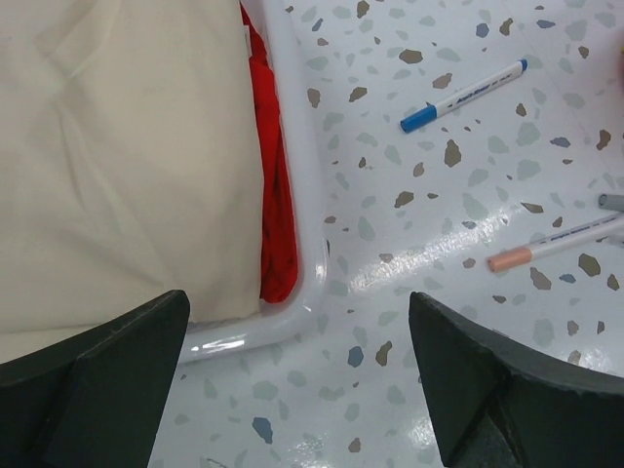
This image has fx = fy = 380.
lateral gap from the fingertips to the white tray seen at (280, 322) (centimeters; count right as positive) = -1.2
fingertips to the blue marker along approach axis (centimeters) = 22.9
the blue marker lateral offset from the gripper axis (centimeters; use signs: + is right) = 13.9
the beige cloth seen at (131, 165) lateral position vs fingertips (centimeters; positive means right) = -8.7
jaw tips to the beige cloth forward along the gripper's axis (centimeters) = 7.6
